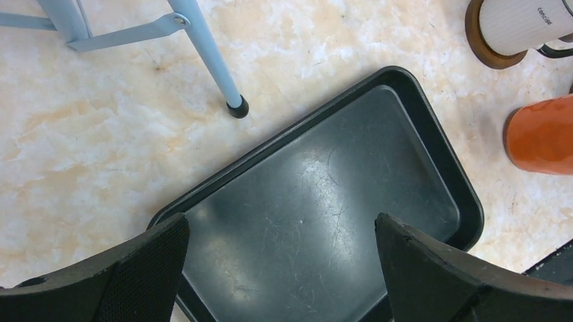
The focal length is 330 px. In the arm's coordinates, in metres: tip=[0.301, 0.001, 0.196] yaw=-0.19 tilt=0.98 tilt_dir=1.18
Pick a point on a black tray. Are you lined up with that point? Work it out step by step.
Black tray: pixel (281, 298)
Spot straight below the gripper: (230, 214)
Gap right in the picture ~ 0.055 m
Gap up in the picture ~ -0.088 m
Picture right, in the arm's axes = (cos(yaw), sin(yaw)) = (cos(-0.19), sin(-0.19)) = (0.982, -0.189)
Picture up, in the arm's axes = (-sin(yaw), cos(yaw)) = (0.189, 0.982)
Move = gap right * picture right + gap up * picture up = 0.055 * (0.982, -0.189) + (-0.088) * (0.189, 0.982) = (0.037, -0.097) m
Target = tip + move = (0.301, 0.001) + (0.037, -0.097) = (0.338, -0.096) m
Distance to move = sqrt(0.037**2 + (-0.097)**2) = 0.104 m
Lined up (within 0.02 m)? 0.104 >= 0.02, so no
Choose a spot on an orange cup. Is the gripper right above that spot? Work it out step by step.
Orange cup: pixel (549, 127)
Spot straight below the gripper: (230, 214)
Gap right in the picture ~ 0.348 m
Gap up in the picture ~ 0.096 m
Picture right, in the arm's axes = (cos(yaw), sin(yaw)) = (cos(-0.19), sin(-0.19)) = (0.982, -0.189)
Picture up, in the arm's axes = (-sin(yaw), cos(yaw)) = (0.189, 0.982)
Move = gap right * picture right + gap up * picture up = 0.348 * (0.982, -0.189) + 0.096 * (0.189, 0.982) = (0.360, 0.028) m
Target = tip + move = (0.301, 0.001) + (0.360, 0.028) = (0.661, 0.029) m
Distance to move = sqrt(0.360**2 + 0.028**2) = 0.361 m
Lined up (within 0.02 m)? 0.361 >= 0.02, so no
